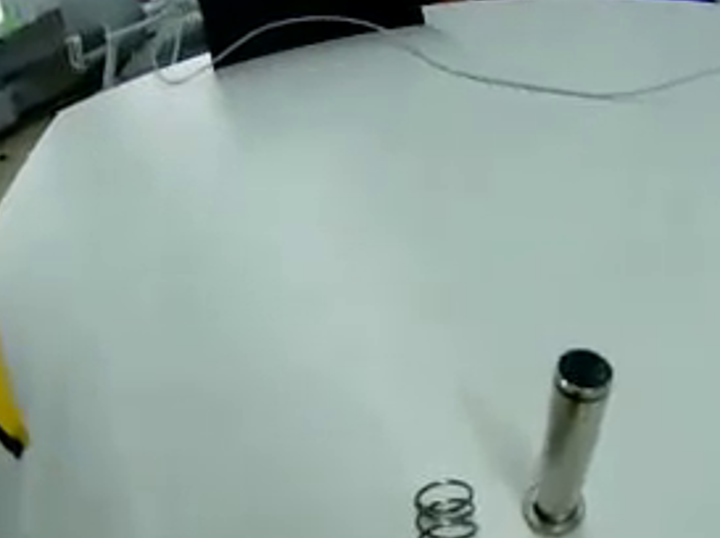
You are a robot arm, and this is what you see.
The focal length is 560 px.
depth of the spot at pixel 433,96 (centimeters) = 38.1
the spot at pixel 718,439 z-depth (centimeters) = 13.8
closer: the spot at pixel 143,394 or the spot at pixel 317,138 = spot at pixel 143,394
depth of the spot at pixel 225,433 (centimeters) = 17.3
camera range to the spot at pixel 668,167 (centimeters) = 27.0
